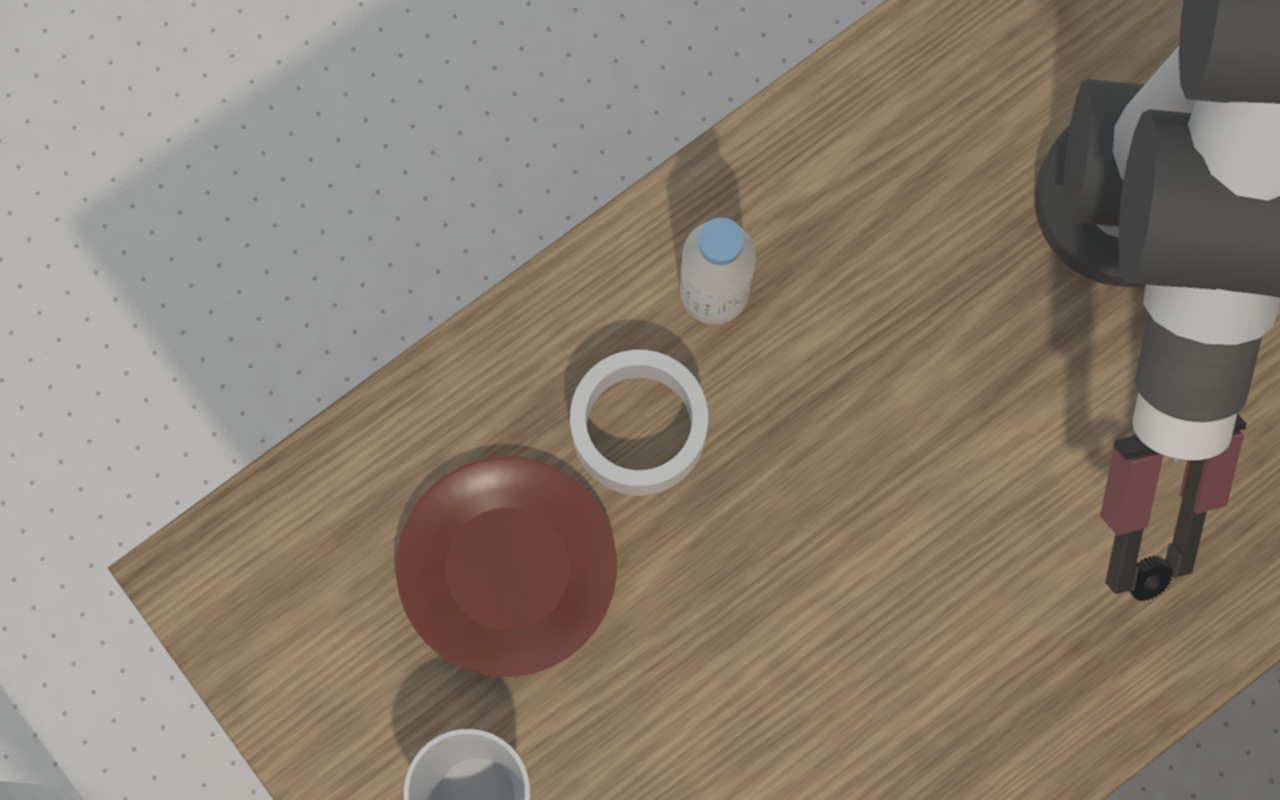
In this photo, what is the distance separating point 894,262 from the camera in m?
1.760

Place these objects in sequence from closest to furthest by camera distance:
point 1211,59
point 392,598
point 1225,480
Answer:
point 1211,59 → point 1225,480 → point 392,598

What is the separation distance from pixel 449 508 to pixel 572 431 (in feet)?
0.356

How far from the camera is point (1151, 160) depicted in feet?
4.352

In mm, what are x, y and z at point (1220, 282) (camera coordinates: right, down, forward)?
(326, -66, 1342)

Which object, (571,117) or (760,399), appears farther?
(571,117)

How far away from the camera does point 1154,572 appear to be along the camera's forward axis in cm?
152.3

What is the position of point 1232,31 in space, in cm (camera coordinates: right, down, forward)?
(30.6, -19.0, 123.4)

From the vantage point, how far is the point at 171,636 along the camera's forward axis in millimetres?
1710

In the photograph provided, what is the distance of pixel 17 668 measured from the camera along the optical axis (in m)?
2.499

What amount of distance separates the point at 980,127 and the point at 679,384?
0.306 m

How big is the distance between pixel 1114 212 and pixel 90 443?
51.11 inches

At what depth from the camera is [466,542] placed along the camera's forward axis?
171.8cm

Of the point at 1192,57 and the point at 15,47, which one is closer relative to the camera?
the point at 1192,57

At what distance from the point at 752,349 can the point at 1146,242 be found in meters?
0.473

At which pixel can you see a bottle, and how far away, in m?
[717,271], 1.628 m

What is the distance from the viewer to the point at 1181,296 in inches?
53.72

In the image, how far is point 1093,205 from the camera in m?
1.626

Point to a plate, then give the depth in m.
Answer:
(506, 566), 1.715 m
